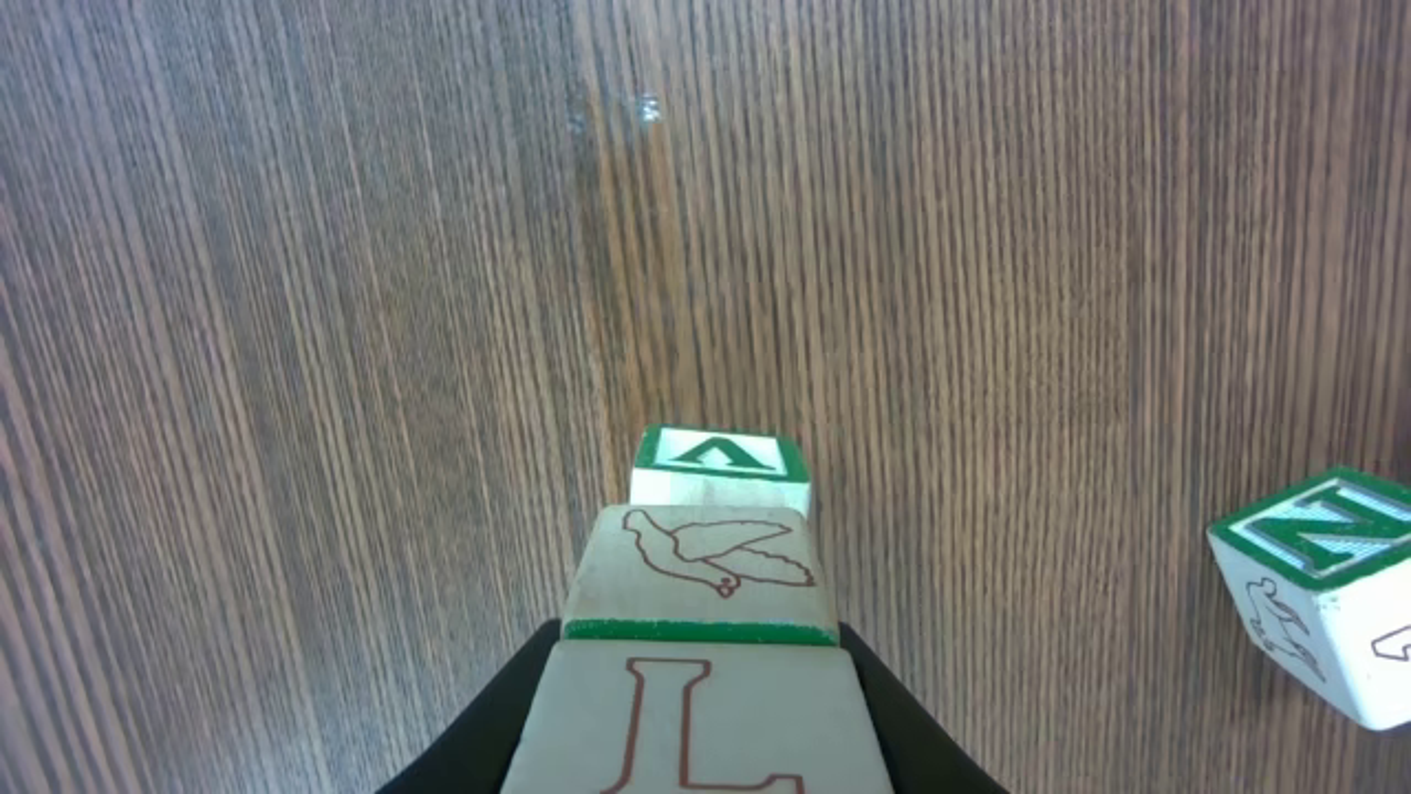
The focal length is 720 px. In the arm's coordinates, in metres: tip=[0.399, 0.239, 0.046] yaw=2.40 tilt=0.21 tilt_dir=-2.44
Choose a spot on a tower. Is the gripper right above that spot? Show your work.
Tower: at (702, 572)
Spot straight below the gripper: (692, 505)
Gap right in the image ≈ 0.001 m
Gap up in the image ≈ 0.016 m (measured in the arm's xy plane; from this camera angle, the point appears below the landing spot)
Image right, in the arm's axes = (cos(yaw), sin(yaw)) = (cos(2.40), sin(2.40)) = (-0.737, 0.675)
Image up, in the arm's axes = (-sin(yaw), cos(yaw)) = (-0.675, -0.737)
Move = gap right · image right + gap up · image up = 0.001 · (-0.737, 0.675) + 0.016 · (-0.675, -0.737) = (-0.012, -0.011) m
Target = tip + move = (0.399, 0.239) + (-0.012, -0.011) = (0.387, 0.228) m
Length of the move = √((-0.012)² + (-0.011)²) = 0.016 m
Lined up (within 0.02 m)? 0.016 < 0.02, so yes
